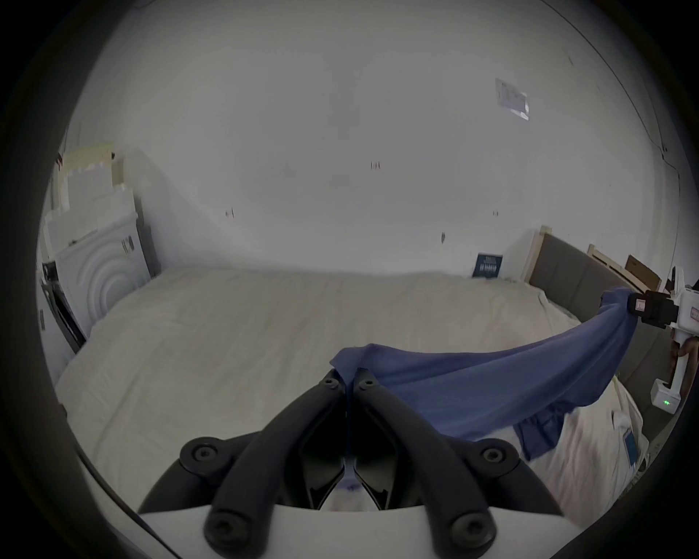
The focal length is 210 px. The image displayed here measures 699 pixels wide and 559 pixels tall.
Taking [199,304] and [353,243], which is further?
[353,243]

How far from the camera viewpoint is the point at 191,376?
361 millimetres

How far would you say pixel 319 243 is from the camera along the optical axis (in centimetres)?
89.3

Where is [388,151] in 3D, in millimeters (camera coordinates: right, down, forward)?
(152, -514, 710)

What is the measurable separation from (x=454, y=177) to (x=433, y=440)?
95.9 cm

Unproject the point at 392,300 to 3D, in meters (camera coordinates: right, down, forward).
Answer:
(0.149, 0.072, 0.712)

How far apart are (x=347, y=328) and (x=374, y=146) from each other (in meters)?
0.687

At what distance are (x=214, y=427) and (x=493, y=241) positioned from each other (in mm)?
1259

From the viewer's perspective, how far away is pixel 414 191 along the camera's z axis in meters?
0.786

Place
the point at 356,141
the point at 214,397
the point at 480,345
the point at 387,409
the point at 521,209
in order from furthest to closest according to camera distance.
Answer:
the point at 521,209 > the point at 356,141 > the point at 480,345 > the point at 214,397 > the point at 387,409

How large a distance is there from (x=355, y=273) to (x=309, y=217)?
328 millimetres

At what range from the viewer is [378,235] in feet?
2.879

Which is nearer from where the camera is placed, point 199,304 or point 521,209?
point 199,304

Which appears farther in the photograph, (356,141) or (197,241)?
(197,241)

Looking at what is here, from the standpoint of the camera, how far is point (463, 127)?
63.5 cm

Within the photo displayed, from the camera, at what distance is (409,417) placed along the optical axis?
6.4 cm

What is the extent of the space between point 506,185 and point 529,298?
550 millimetres

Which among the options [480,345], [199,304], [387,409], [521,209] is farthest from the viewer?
[521,209]

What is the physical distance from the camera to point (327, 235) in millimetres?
878

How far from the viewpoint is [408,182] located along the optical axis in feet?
2.530

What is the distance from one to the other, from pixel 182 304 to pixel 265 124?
78.1 cm

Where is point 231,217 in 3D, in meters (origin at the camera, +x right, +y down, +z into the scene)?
(-0.551, -0.292, 0.829)

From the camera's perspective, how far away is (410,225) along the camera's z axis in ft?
2.805
